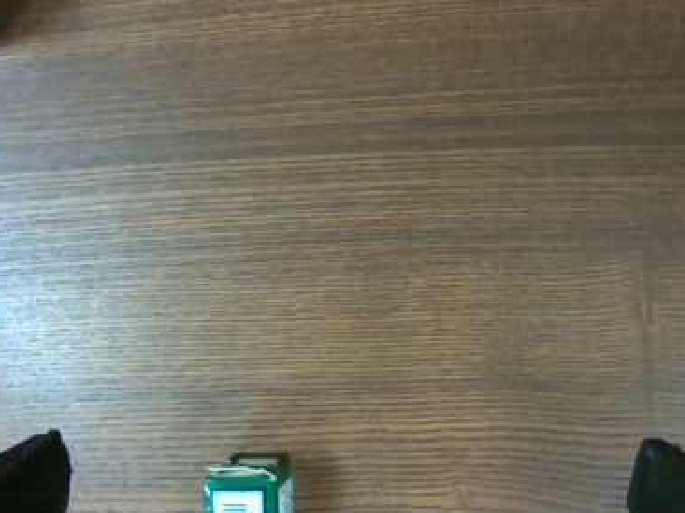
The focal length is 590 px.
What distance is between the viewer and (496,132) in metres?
0.24

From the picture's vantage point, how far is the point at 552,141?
242 millimetres

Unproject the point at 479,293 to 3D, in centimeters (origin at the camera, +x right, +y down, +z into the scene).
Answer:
(5.6, 1.5, 23.7)

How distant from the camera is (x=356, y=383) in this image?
0.776 ft

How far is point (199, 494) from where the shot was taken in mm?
236

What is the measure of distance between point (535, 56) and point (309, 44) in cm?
9.7

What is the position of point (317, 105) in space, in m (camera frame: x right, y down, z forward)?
(-0.011, -0.065, 0.253)

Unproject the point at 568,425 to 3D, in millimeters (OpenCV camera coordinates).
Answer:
(88, 66, 228)

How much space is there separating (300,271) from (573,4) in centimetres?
16.4

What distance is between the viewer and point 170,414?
241mm

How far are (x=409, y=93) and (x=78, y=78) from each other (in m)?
0.15

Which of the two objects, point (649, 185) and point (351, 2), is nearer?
point (649, 185)

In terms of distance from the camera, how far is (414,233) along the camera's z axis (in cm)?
24.2

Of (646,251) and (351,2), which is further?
(351,2)

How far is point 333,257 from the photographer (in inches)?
9.60

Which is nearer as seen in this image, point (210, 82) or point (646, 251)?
point (646, 251)

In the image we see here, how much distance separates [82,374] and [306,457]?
0.10 meters

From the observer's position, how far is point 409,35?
0.830ft

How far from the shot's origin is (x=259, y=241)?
24.7 centimetres

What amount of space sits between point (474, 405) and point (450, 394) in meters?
0.01

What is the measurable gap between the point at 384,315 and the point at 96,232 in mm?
129
